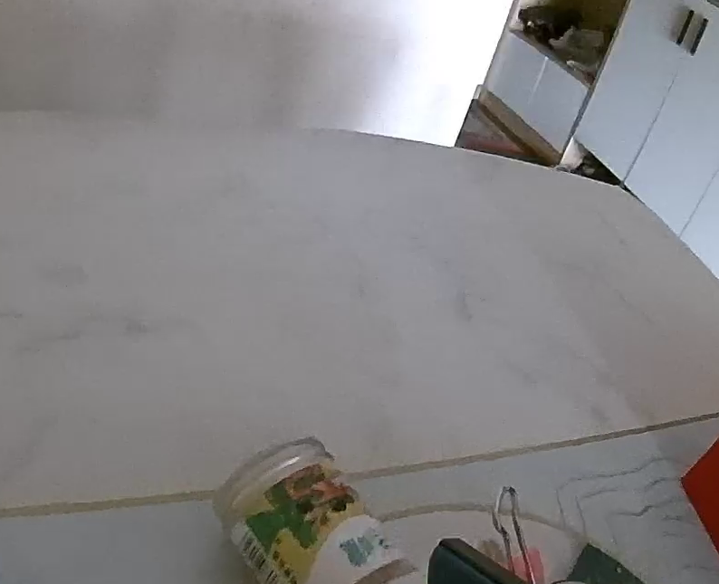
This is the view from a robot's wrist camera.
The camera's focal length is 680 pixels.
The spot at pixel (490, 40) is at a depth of 1249 millimeters.
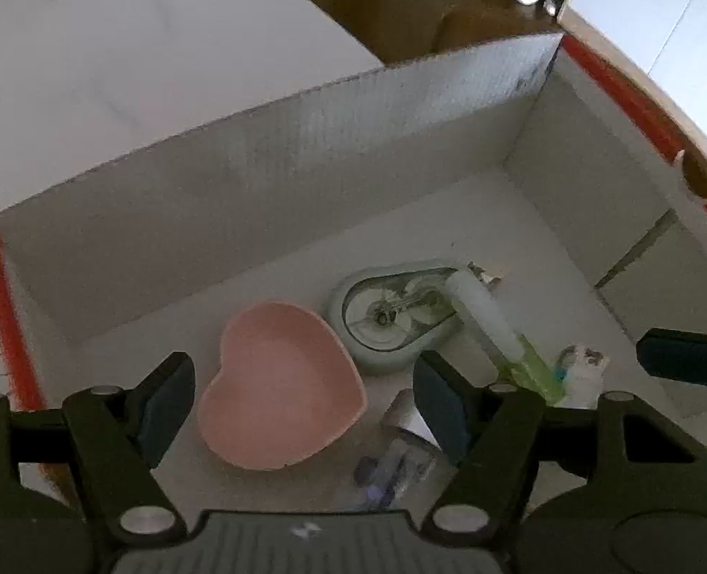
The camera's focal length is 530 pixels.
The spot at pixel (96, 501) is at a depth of 62 millimeters.
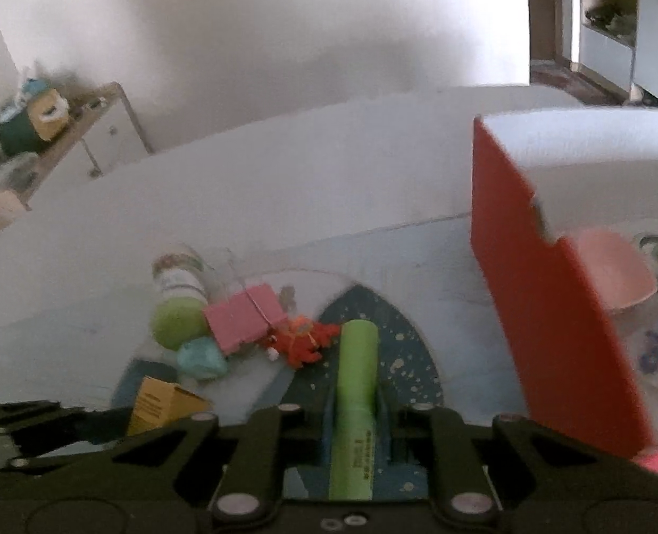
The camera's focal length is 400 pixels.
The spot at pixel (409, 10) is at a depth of 930 millimeters.
